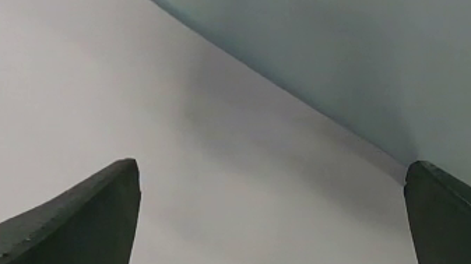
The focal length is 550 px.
Looking down the gripper's axis, the fingertips are behind the blank sheet at pixel <102, 119> by 4.7 cm.
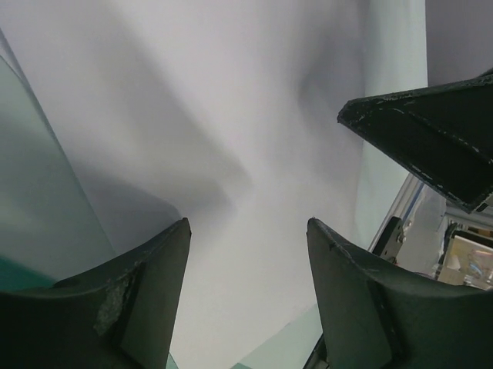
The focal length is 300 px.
Looking down the gripper's axis, the fingertips are behind the sheet at pixel <232, 138> by 3.6 cm.
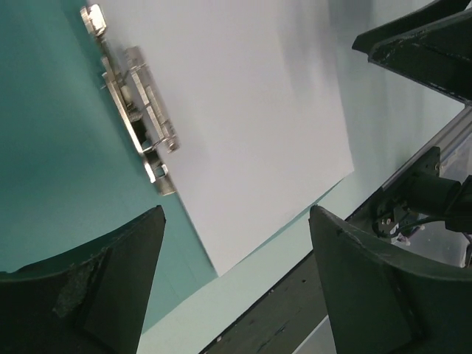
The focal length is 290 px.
Looking down the gripper's axis, the fingertips are behind the metal clip at pixel <137, 110> by 7.7 cm.
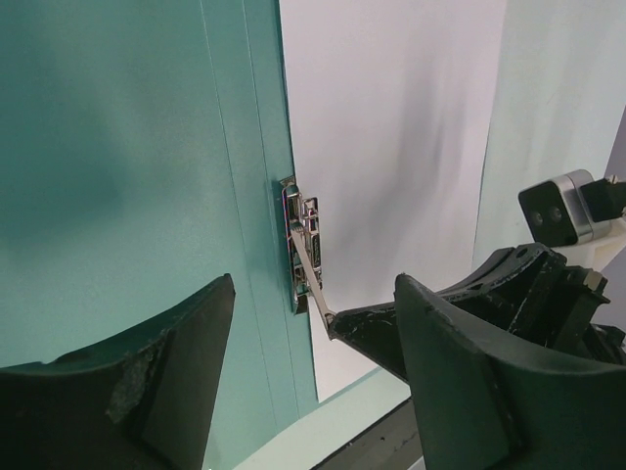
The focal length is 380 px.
Looking down the gripper's axis, the fingertips are behind the folder at pixel <117, 146> by 5.1 cm.
